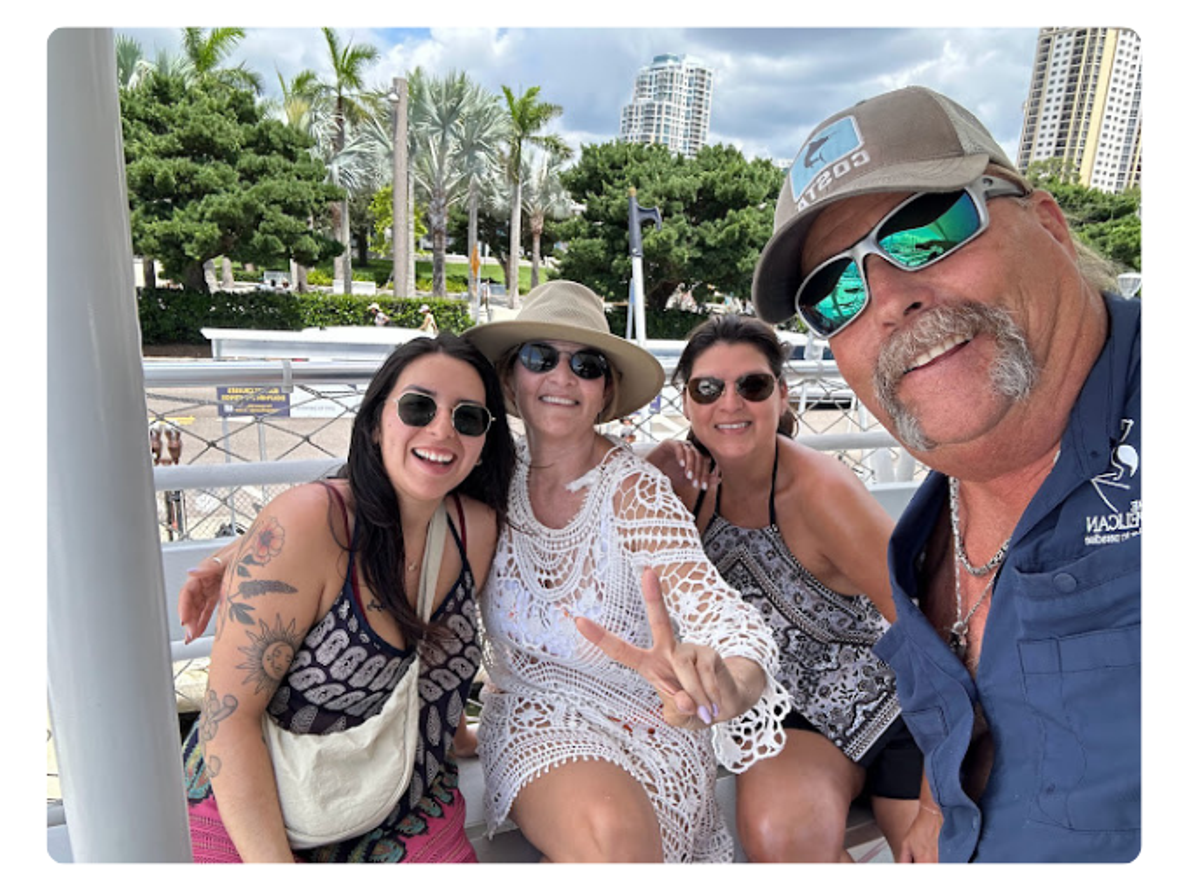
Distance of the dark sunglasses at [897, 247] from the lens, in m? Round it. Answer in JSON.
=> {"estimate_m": 0.64}
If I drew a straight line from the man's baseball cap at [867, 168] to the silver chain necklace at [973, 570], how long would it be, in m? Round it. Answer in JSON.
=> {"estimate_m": 0.32}
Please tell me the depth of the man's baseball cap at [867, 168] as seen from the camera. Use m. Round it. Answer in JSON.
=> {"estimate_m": 0.63}
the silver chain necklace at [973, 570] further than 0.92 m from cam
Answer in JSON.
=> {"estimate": false}
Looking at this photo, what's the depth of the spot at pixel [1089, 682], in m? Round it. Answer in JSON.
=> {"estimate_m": 0.58}
